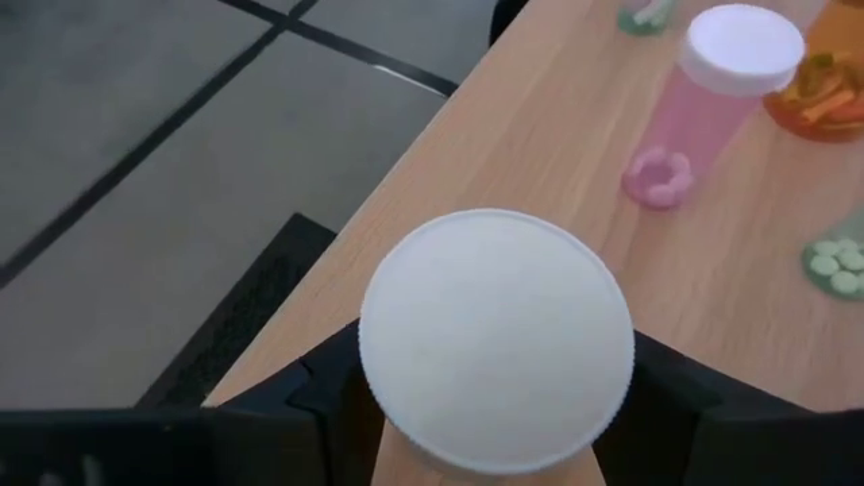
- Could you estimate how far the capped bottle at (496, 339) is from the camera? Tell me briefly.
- Maybe 0.069 m.
